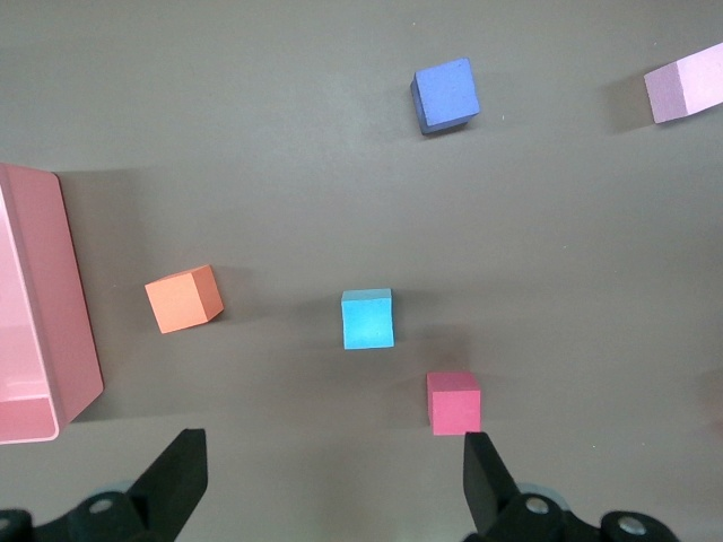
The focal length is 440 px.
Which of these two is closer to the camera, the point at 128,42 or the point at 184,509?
the point at 184,509

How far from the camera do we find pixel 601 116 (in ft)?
1.722

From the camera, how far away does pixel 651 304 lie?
1.854 ft

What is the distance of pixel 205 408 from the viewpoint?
1.981 feet

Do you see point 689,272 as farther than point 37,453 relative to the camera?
No

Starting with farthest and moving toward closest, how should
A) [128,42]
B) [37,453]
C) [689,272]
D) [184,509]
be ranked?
[37,453], [689,272], [128,42], [184,509]

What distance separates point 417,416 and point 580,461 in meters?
0.239

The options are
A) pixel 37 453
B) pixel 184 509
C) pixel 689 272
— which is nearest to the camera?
pixel 184 509

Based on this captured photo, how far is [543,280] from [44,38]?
680 millimetres

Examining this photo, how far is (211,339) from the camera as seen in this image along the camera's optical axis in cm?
58.5

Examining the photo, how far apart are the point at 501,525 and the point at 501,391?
0.524 m

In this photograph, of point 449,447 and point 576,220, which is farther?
point 449,447

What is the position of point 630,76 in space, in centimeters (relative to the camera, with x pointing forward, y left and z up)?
(51.6, -31.6, 23.8)

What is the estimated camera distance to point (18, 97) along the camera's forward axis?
21.01 inches

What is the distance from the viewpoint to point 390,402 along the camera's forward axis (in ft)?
1.957

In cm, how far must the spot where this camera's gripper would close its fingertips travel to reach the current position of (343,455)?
48.7

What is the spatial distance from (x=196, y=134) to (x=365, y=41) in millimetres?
234

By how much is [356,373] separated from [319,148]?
29.6 cm

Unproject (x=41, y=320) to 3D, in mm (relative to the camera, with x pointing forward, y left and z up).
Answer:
(491, 367, -50)

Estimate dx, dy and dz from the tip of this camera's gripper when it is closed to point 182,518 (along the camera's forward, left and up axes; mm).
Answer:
(-35, 44, -10)

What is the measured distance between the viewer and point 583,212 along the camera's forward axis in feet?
1.791

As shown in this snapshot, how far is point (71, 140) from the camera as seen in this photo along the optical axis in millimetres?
541

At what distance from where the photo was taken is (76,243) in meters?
0.565

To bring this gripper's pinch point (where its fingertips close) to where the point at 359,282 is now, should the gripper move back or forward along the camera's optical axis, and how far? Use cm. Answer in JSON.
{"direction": "forward", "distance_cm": 40.3}

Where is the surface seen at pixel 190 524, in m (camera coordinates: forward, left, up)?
(0.639, 0.257, -0.366)

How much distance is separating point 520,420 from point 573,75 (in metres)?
0.447

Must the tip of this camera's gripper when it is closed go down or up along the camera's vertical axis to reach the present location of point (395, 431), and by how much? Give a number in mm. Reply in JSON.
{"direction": "down", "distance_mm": 154}
